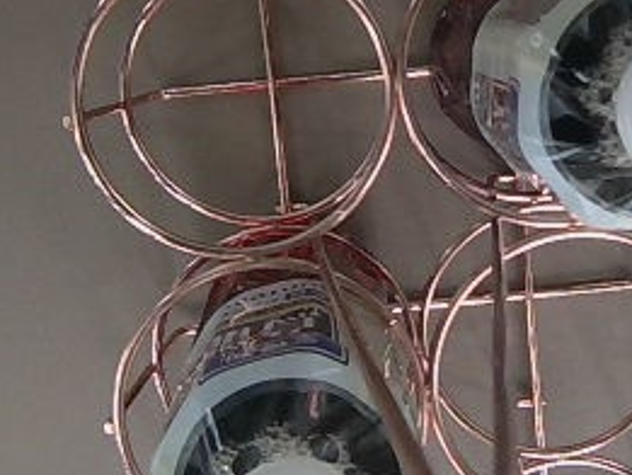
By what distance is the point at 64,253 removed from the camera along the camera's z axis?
432 millimetres

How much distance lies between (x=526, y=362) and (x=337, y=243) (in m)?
0.09

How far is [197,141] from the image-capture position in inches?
16.63

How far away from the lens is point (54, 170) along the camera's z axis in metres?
0.43

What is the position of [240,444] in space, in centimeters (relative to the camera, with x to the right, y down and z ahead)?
(-1.5, 4.3, 24.2)

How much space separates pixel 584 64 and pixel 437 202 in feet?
0.62

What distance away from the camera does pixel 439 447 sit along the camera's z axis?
1.426 ft

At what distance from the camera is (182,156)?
0.42 meters

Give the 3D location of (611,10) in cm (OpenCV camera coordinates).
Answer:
(6.3, -4.8, 23.4)

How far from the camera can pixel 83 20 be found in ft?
1.37

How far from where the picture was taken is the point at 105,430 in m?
0.44

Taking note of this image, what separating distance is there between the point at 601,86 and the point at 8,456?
0.986 feet

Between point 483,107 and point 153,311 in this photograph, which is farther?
point 153,311

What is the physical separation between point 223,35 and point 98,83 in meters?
0.05

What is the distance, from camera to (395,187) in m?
0.42

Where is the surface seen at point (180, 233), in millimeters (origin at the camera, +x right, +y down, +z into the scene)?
(-50, -2, 429)

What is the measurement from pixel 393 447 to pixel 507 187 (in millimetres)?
182

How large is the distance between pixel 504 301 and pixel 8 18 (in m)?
0.21

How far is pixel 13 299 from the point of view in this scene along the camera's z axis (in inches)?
17.19
